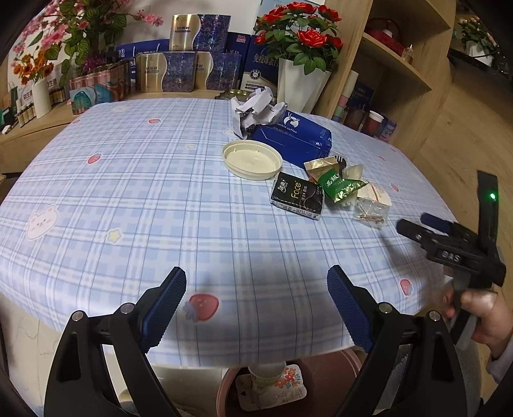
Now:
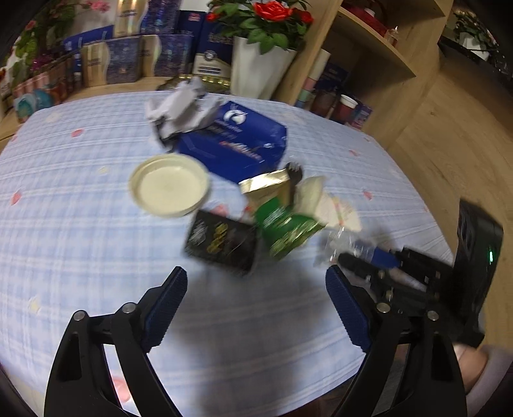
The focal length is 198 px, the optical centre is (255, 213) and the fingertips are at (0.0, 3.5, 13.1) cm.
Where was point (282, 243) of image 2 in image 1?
[342, 194]
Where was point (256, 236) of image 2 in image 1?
[321, 192]
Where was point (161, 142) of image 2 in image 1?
[240, 132]
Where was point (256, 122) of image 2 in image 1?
[308, 126]
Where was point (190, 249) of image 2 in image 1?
[275, 197]
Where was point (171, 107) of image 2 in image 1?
[255, 103]
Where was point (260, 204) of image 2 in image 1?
[320, 175]
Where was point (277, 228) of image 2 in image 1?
[336, 185]
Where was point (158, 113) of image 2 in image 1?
[244, 107]
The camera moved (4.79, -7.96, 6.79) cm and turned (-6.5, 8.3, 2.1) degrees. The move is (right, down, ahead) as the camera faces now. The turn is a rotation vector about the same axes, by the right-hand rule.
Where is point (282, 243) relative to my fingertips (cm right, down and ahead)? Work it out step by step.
Same point in image 1: (342, 194)
Lens distortion: small
Corrected for the turn = (342, 194) rotated by (6.5, -8.3, -2.1) degrees = (310, 170)
Parallax in y = 170 - 243 = -73 px
Pixels from centre = 170 - 213 = -43 px
Depth = (focal length * move down - pixels from centre * move ahead) / parallax = (198 * (-7.96) - (-43) * 6.79) / (-73) = (-1576.08 - (-291.97)) / (-73) = -1284.11 / (-73) = 17.6 cm
Right of the camera = (x - centre x) * depth / focal length = (282 - 255) * 17.6 / 198 = 2.4 cm
Down from the camera = (y - centre y) * depth / focal length = (243 - 213) * 17.6 / 198 = 2.7 cm
Offset = (right, down, depth) - fingertips = (2.4, 2.7, 17.6) - (0.0, 3.5, 13.1) = (2.4, -0.8, 4.5) cm
Between the fingers? no
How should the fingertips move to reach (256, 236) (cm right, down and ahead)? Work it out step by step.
Same point in image 1: (321, 192)
Lens distortion: small
Corrected for the turn = (321, 192) rotated by (6.5, -8.3, -2.1) degrees = (290, 168)
Parallax in y = 168 - 236 = -68 px
Pixels from centre = 168 - 213 = -45 px
Depth = (focal length * move down - pixels from centre * move ahead) / parallax = (198 * (-7.96) - (-45) * 6.79) / (-68) = (-1576.08 - (-305.55)) / (-68) = -1270.53 / (-68) = 18.7 cm
Right of the camera = (x - centre x) * depth / focal length = (256 - 255) * 18.7 / 198 = 0.1 cm
Down from the camera = (y - centre y) * depth / focal length = (236 - 213) * 18.7 / 198 = 2.2 cm
Offset = (right, down, depth) - fingertips = (0.1, 2.2, 18.7) - (0.0, 3.5, 13.1) = (0.1, -1.3, 5.6) cm
Between the fingers? no
